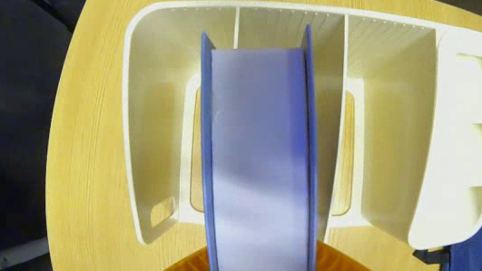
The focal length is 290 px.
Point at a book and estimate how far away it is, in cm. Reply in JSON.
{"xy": [260, 200], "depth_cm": 10.5}
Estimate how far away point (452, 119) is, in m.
0.20
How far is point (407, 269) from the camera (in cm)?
33.8
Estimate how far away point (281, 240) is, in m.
0.10
